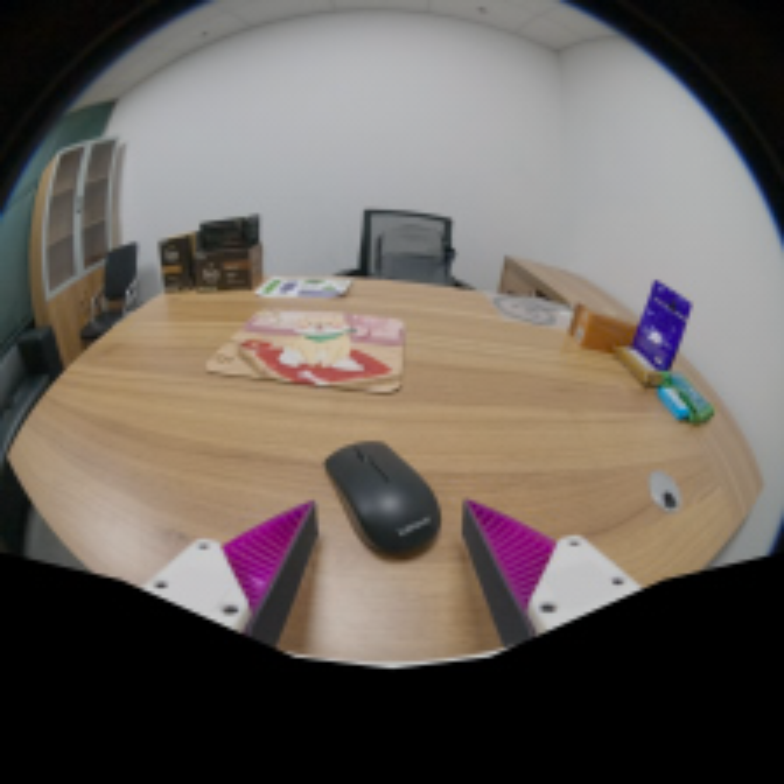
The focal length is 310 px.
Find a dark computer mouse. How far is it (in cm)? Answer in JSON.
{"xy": [393, 509], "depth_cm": 19.7}
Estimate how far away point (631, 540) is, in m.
0.194
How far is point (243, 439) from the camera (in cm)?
26.7
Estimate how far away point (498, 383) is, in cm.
38.6
